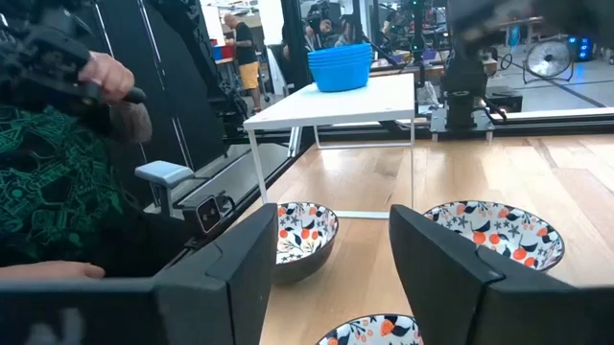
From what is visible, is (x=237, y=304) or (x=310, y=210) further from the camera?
(x=310, y=210)

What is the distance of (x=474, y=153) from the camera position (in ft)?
2.01

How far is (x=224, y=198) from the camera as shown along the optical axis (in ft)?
1.69

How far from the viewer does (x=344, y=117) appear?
15.91 inches

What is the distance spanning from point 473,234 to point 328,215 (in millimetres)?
162

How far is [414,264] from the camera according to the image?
0.09 m

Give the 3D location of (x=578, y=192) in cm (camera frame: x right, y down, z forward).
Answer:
(39.3, 2.9, 44.1)

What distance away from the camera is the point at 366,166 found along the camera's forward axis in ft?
2.14

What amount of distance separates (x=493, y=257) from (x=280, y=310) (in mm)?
293

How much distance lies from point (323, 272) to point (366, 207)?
16.9 cm

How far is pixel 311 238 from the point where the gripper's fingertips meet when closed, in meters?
0.29

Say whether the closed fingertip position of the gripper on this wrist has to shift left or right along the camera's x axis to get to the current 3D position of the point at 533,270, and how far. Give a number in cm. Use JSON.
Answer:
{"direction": "right", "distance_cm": 3.7}

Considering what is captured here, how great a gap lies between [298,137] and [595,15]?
615 mm

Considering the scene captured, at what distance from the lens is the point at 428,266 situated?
8.0 cm

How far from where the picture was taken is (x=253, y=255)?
0.07m

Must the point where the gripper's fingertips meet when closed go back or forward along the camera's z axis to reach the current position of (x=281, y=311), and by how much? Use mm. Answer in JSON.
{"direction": "forward", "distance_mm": 213}

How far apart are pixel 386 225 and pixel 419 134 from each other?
1.266 ft

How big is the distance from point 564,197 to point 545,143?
21.8cm

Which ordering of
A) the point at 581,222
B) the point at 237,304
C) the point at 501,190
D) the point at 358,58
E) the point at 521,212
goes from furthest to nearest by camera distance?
1. the point at 358,58
2. the point at 501,190
3. the point at 581,222
4. the point at 521,212
5. the point at 237,304

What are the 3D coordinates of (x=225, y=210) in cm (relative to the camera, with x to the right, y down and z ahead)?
(-13.2, 6.3, 51.0)

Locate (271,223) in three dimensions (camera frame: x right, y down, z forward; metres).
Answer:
(-0.010, 0.015, 0.088)

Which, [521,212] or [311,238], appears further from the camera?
[311,238]

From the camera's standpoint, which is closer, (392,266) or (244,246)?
(244,246)

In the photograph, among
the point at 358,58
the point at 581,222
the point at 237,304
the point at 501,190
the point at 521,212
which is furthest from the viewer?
the point at 358,58

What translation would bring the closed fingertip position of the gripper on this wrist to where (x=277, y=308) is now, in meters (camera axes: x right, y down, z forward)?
(-0.041, 0.126, 0.220)

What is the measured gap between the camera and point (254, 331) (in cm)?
7.6

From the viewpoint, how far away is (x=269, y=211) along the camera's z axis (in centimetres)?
9.5
